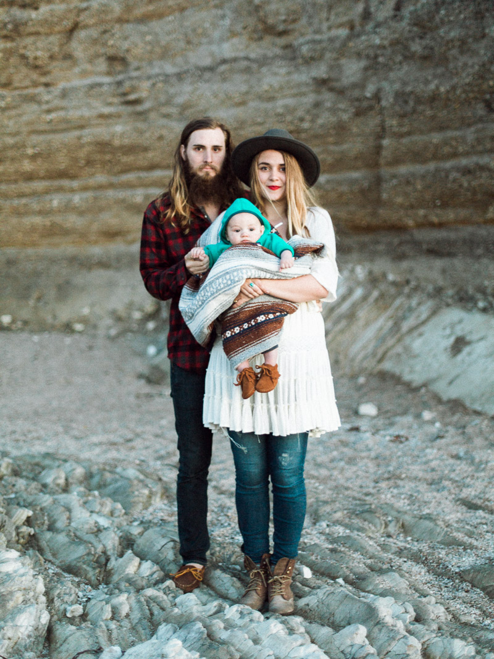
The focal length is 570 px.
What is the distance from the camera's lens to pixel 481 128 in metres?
5.48

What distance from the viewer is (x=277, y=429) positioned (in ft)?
7.11

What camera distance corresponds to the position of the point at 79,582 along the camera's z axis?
2.44 metres

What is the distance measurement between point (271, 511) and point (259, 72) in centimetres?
494

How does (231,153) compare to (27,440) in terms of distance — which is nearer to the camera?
(231,153)

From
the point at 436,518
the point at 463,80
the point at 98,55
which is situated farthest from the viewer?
the point at 98,55

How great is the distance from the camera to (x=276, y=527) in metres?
2.35

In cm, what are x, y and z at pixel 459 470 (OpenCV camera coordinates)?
(140, 93, 375)

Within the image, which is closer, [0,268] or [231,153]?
[231,153]

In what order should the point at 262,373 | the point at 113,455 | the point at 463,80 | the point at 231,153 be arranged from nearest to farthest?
the point at 262,373 < the point at 231,153 < the point at 113,455 < the point at 463,80

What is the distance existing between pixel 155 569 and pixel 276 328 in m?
1.28

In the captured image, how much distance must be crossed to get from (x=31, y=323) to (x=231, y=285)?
5914 mm

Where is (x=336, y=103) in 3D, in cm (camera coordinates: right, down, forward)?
(96, -242, 609)

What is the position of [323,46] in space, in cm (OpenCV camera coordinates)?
(82, -301, 606)

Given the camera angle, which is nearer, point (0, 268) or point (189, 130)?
point (189, 130)

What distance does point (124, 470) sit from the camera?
147 inches

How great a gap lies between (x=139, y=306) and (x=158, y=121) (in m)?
2.20

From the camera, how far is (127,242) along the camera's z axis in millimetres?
7238

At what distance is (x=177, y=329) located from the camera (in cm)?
248

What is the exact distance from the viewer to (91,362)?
6410 millimetres

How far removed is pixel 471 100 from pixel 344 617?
5.00m

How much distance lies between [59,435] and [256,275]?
10.5ft

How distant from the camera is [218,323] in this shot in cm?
225
